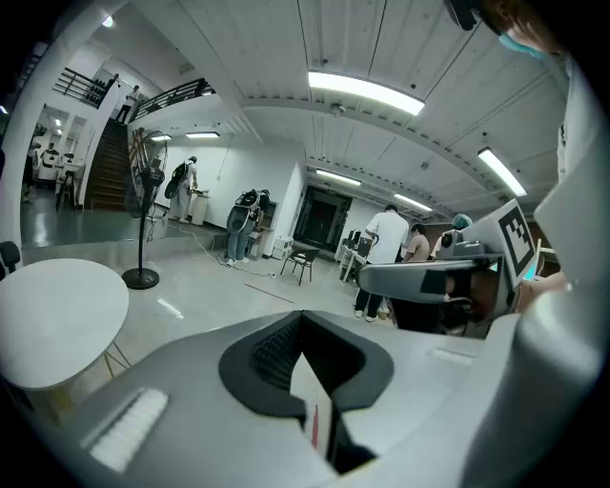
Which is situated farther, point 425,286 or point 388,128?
point 388,128

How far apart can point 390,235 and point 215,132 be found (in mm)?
4140

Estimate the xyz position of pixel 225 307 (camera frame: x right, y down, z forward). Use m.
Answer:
(-0.767, 0.654, 1.263)

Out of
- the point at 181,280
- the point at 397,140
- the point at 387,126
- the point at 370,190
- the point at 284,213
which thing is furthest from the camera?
the point at 370,190

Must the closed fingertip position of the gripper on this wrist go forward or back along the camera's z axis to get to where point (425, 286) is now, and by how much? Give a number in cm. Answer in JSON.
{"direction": "back", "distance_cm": 2.5}

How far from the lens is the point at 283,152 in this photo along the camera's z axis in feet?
10.115

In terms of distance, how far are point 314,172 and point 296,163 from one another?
1258 millimetres

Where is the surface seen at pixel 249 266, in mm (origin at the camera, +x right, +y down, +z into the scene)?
(-972, 446, 2522)

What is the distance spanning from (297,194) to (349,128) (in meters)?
2.415

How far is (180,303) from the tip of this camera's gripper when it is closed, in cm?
154.8

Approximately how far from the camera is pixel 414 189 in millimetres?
3369

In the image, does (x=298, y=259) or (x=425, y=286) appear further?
(x=298, y=259)

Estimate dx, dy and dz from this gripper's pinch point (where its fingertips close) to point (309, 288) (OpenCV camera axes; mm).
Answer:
(112, 740, 2279)

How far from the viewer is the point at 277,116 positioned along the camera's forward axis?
7.297 feet

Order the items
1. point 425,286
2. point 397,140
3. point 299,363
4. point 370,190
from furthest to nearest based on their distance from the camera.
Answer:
point 370,190
point 397,140
point 299,363
point 425,286

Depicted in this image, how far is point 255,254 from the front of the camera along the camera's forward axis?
2.952m

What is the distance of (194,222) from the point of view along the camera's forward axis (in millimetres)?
2979

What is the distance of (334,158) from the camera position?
3.414 meters

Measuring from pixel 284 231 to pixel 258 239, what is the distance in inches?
47.94

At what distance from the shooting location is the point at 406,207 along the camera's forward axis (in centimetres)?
412.2

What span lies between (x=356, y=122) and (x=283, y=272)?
2.853m

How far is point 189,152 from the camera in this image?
10.625 ft

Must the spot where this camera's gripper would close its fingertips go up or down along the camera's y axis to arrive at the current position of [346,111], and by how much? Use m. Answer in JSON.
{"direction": "up", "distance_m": 1.987}

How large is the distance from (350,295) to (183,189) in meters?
4.233

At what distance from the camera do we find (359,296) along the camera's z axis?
1928mm

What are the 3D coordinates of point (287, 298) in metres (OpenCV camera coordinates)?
(-0.199, 0.761, 1.839)

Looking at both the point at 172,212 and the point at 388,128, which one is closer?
the point at 388,128
